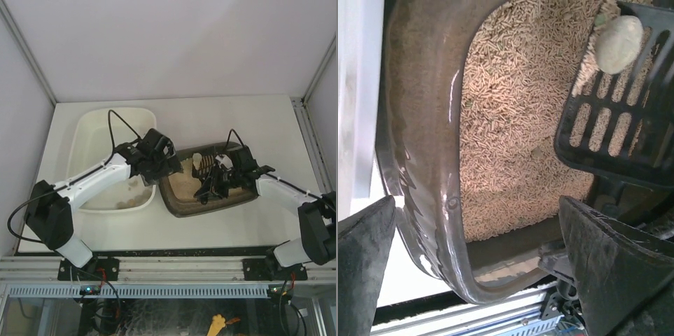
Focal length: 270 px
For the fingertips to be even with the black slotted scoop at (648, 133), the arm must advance 0.063 meters.
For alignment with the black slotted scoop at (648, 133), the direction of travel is right.
